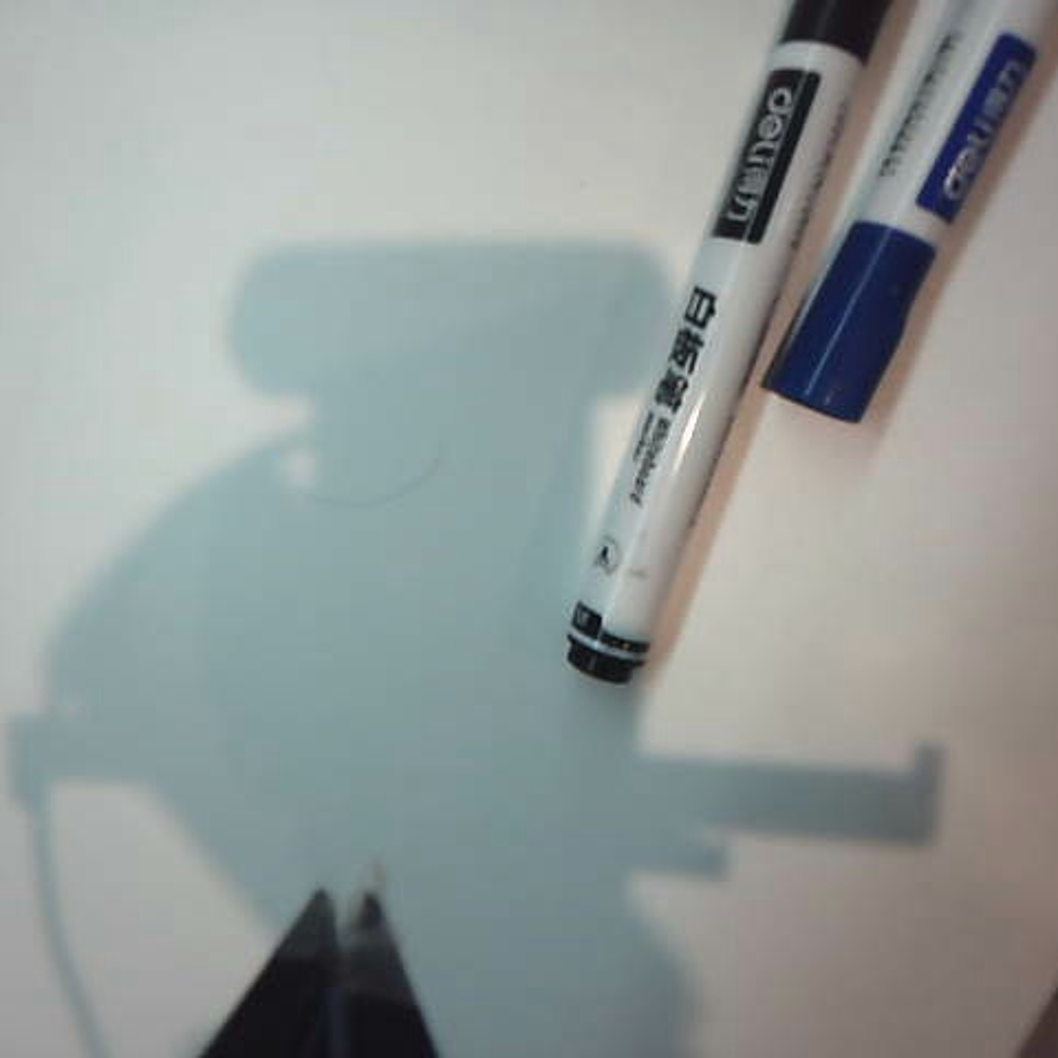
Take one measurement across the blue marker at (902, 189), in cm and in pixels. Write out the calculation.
True size ≈ 1.5 cm
Endpoints: (873, 175), (956, 216)
Apparent size = √((956 − 873)² + (216 − 175)²) = 93 px
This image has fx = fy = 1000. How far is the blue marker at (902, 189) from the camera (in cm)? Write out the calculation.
Distance = focal length × true size ÷ apparent size = 1000 × 1.5 ÷ 93 = 16.1 cm
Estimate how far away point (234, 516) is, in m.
0.21
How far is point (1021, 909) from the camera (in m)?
0.19
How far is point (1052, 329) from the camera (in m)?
0.17
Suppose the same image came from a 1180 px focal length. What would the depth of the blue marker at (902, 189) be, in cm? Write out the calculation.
Distance = focal length × true size ÷ apparent size = 1180 × 1.5 ÷ 93 = 19.0 cm
